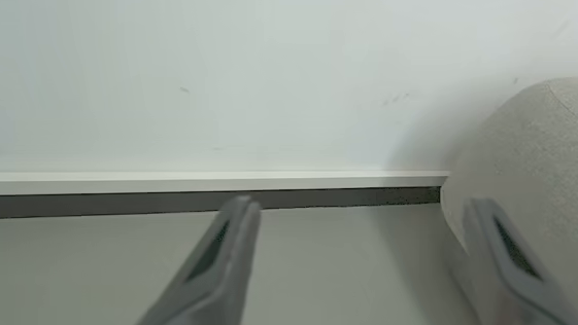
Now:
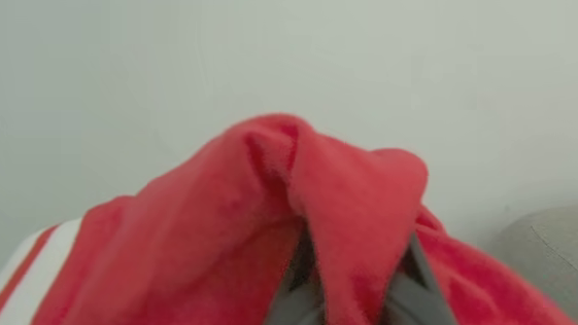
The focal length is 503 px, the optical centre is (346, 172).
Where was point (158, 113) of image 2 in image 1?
out of view
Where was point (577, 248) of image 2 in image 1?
out of view
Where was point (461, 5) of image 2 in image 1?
out of view
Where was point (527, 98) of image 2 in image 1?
out of view
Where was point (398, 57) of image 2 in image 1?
out of view
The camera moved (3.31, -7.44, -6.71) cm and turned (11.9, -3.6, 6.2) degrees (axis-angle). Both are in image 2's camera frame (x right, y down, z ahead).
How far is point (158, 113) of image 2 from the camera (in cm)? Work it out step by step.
Match in image 1: out of view, so can't triangulate
Depth by eye ≈ 55.6 cm
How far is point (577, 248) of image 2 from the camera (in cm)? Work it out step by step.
Match in image 1: out of view, so can't triangulate
Depth by eye ≈ 60.0 cm
